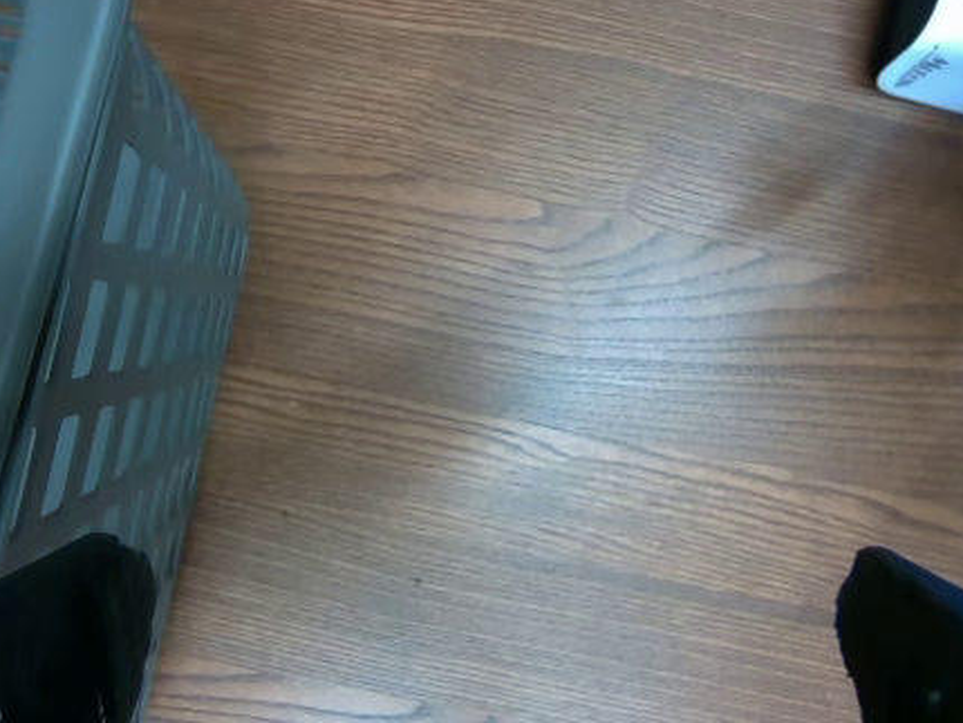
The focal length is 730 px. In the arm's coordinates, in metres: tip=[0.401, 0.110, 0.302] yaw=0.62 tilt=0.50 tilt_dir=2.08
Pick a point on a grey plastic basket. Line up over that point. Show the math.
Grey plastic basket: pixel (7, 204)
Spot straight below the gripper: (451, 407)
Gap right in the picture ≈ -0.074 m
Gap up in the picture ≈ 0.053 m
Picture right, in the arm's axes = (cos(yaw), sin(yaw)) = (cos(0.62), sin(0.62)) = (0.814, 0.581)
Picture up, in the arm's axes = (-sin(yaw), cos(yaw)) = (-0.581, 0.814)
Move = gap right * picture right + gap up * picture up = -0.074 * (0.814, 0.581) + 0.053 * (-0.581, 0.814) = (-0.091, 0.000) m
Target = tip + move = (0.401, 0.110) + (-0.091, 0.000) = (0.310, 0.110) m
Length of the move = sqrt((-0.091)^2 + 0.000^2) = 0.091 m
Lined up to begin with (within 0.02 m)? 0.091 >= 0.02, so no
